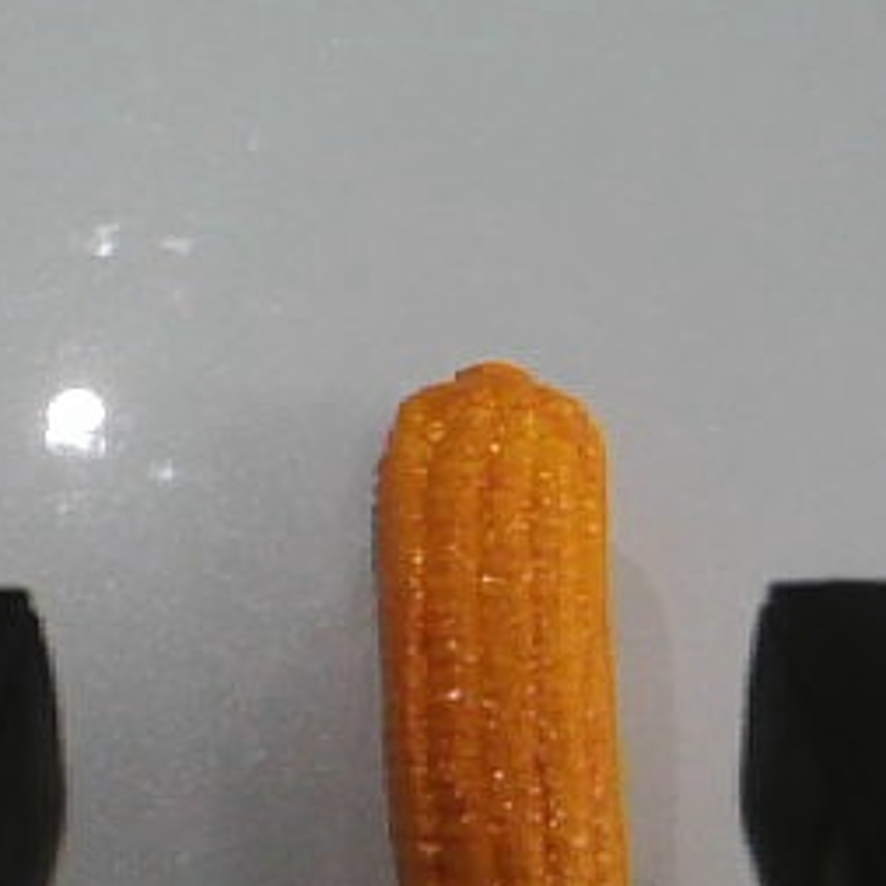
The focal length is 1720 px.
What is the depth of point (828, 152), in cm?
41.9
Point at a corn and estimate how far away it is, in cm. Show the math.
Location: (502, 730)
Endpoints: (387, 754), (621, 740)
Size in the image = sqrt((621 - 387)^2 + (754 - 740)^2) = 234 px
Real size ≈ 4.1 cm
Distance from the camera = focal length * real size / size in the image = 1720 * 4.1 / 234 = 30.1 cm
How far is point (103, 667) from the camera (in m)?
0.356
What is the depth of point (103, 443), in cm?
38.7
